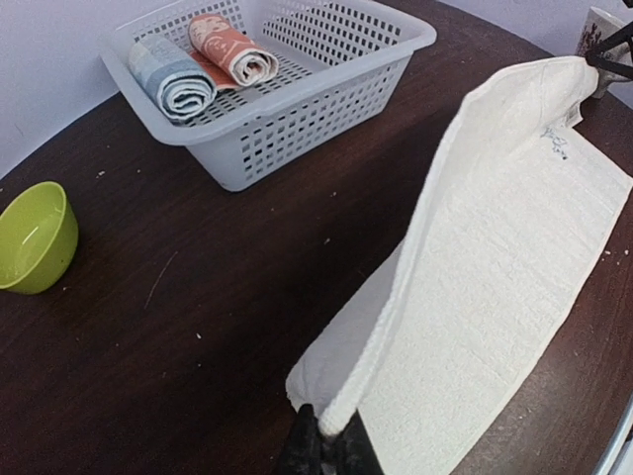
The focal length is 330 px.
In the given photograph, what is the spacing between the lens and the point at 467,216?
0.872 feet

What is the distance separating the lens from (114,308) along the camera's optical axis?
233mm

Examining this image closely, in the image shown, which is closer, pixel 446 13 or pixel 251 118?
pixel 251 118

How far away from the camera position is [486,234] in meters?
0.26

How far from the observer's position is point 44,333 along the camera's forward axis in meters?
0.22

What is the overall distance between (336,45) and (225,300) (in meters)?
0.31

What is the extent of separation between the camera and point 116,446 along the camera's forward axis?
17.7 cm

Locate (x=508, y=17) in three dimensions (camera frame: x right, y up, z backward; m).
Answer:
(0.391, 0.488, -0.516)

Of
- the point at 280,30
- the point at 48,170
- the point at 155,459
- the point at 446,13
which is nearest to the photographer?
the point at 155,459

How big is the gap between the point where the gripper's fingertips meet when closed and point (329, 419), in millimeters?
19

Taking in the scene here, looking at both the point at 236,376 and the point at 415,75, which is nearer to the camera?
the point at 236,376

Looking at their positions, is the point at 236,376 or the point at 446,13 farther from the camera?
the point at 446,13

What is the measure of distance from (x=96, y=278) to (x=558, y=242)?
415 millimetres

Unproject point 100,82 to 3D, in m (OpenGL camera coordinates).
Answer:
(-0.346, 0.254, -0.391)

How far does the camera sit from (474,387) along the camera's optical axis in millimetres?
196

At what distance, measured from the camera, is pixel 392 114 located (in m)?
0.34

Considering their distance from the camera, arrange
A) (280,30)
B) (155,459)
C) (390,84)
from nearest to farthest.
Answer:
1. (155,459)
2. (390,84)
3. (280,30)

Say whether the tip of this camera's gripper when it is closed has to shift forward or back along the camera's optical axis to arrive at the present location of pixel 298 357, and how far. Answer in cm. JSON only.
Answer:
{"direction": "forward", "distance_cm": 12.2}

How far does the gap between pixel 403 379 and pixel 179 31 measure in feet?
1.62

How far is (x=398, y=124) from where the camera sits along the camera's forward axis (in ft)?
1.09

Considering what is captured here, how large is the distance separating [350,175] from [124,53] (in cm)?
33.5

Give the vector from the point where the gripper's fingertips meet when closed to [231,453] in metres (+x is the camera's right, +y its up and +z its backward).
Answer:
(-0.061, -0.080, -0.088)

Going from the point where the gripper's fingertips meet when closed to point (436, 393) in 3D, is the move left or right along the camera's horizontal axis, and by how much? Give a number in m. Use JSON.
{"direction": "right", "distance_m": 0.073}

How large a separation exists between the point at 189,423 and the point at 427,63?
49.5 centimetres

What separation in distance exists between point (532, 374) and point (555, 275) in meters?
0.09

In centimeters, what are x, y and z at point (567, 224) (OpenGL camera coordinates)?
(23.4, 2.3, -26.2)

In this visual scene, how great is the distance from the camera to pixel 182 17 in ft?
1.18
